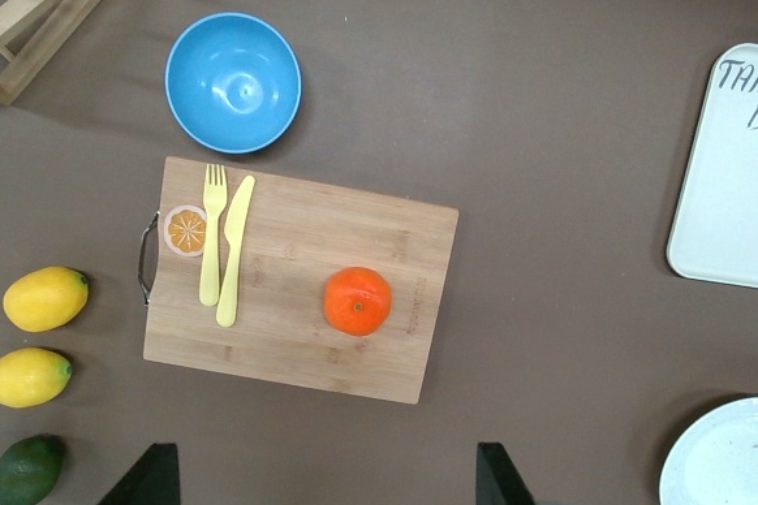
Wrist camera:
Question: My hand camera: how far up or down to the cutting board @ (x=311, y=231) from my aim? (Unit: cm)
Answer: up 6.3

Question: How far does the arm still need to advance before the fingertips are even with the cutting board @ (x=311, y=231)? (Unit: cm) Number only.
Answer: 41.4

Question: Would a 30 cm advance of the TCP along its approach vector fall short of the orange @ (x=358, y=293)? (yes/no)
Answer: yes

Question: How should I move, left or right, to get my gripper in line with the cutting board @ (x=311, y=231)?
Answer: left

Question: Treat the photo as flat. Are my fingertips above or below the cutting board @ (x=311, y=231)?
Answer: below

